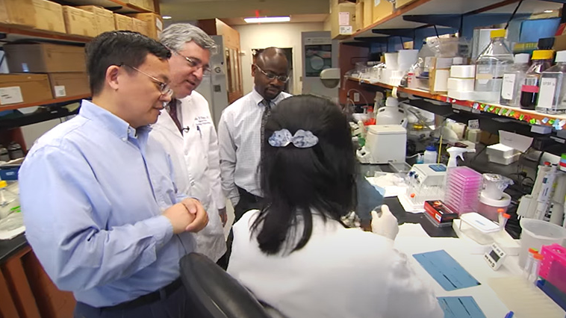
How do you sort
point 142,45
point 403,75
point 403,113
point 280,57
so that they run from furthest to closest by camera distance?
1. point 403,113
2. point 403,75
3. point 280,57
4. point 142,45

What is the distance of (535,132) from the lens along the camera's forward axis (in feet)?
4.97

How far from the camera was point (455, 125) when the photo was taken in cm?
268

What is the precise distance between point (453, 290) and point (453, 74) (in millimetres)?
917

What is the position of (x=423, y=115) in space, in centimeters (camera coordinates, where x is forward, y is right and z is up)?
(306, 137, 43)

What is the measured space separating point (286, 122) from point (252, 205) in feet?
4.08

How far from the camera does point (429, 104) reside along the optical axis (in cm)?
261

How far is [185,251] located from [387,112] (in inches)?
89.8

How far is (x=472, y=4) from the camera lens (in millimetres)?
1622

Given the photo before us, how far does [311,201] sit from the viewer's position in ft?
2.47

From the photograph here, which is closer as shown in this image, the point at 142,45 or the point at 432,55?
the point at 142,45

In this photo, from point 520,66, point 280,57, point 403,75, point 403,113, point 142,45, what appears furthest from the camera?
point 403,113

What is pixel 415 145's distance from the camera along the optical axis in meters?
2.69

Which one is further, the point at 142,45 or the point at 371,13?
the point at 371,13

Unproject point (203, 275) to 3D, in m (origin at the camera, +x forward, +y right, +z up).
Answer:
(0.58, -0.15, -0.22)

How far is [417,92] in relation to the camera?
71.2 inches

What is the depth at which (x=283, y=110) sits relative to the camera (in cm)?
79

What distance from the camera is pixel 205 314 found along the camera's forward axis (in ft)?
1.68

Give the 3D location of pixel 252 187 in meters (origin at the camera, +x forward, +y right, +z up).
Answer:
(1.88, -0.19, -0.18)

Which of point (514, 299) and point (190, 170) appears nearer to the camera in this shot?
point (514, 299)

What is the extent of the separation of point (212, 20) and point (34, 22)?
3.40 metres

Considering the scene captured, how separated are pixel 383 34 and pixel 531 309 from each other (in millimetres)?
2740

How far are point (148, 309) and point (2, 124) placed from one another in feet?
7.16
